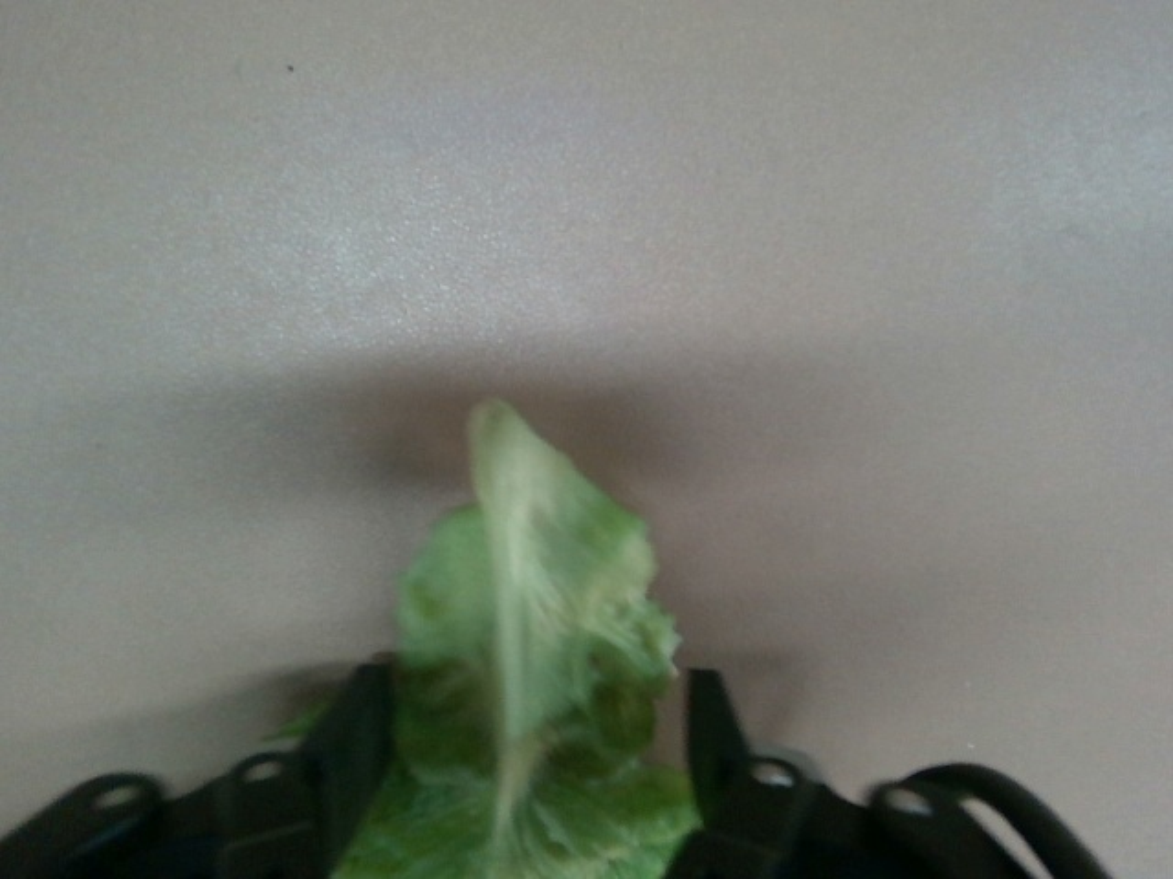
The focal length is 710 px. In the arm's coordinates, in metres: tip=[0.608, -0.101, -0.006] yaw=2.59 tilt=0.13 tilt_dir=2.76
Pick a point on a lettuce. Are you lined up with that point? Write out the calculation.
Lettuce: at (536, 641)
Where the gripper would land: (544, 700)
Offset right in the picture ~ -0.003 m
Offset up in the picture ~ 0.025 m
Picture right, in the arm's axes = (cos(yaw), sin(yaw)) = (cos(2.59), sin(2.59)) = (-0.852, 0.524)
Picture up, in the arm's axes = (-sin(yaw), cos(yaw)) = (-0.524, -0.852)
Move = offset right * picture right + offset up * picture up = -0.003 * (-0.852, 0.524) + 0.025 * (-0.524, -0.852) = (-0.011, -0.023) m
New position = tip + move = (0.608, -0.101) + (-0.011, -0.023) = (0.597, -0.124) m
Distance to move = sqrt((-0.011)**2 + (-0.023)**2) = 0.025 m
Lined up (within 0.02 m)? 0.025 >= 0.02, so no
